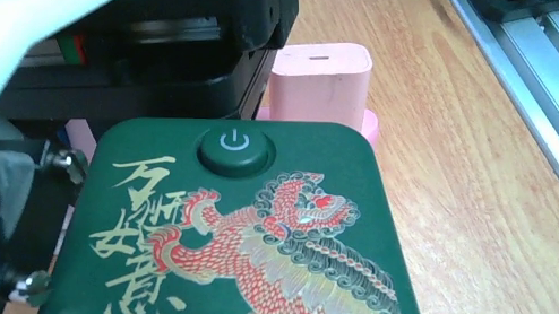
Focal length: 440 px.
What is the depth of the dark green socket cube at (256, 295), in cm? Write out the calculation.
True span: about 5.3 cm
Endpoints: (50, 295), (413, 295)
Span in pixels = 413 - 50 = 363 px
Depth = focal length * true span / span in pixels = 440 * 5.3 / 363 = 6.4 cm
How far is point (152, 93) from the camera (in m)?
0.097
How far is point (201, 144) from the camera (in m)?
0.082
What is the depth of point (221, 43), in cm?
9.4
